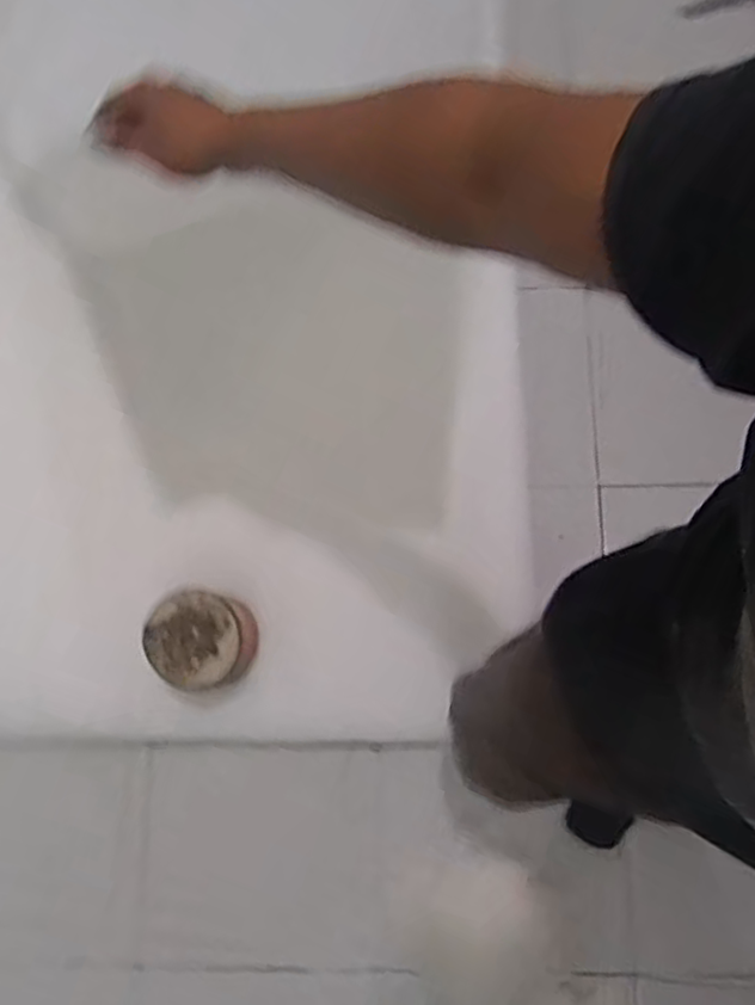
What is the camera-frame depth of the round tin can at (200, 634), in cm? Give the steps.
Opposite edges: (141, 640), (259, 640)
Actual size across the line of sight ≈ 18.5 cm
Apparent size = 259 - 141 = 118 px
Focal length ≈ 770 px
Depth = focal length · actual size / apparent size = 770 · 18.5 / 118 = 120.7 cm
